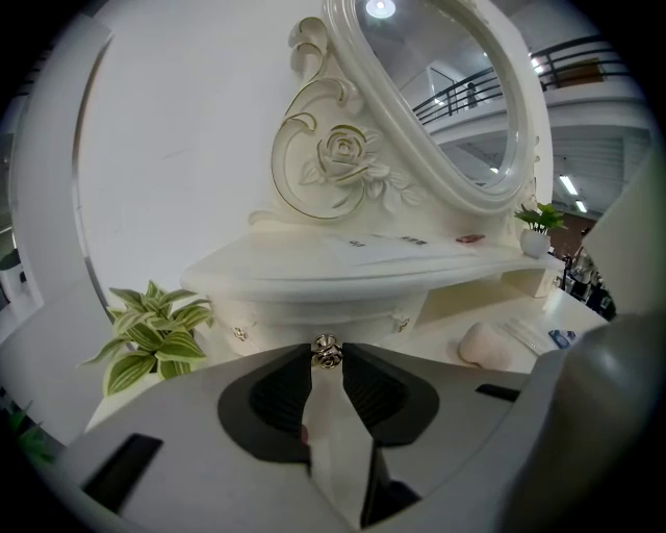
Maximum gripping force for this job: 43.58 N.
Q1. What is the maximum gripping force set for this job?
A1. The maximum gripping force is set to 43.58 N.

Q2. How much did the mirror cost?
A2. Can't tell from the photo.

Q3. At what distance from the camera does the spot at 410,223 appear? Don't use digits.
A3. twenty-one centimetres

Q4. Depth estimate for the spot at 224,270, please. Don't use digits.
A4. nine centimetres

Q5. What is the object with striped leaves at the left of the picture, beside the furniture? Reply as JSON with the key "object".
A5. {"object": "plant"}

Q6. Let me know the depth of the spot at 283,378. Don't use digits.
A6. seven centimetres

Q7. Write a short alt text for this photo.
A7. A gripper closes around a knob on a cream vanity with an oval mirror, carved roses and potted plants nearby.

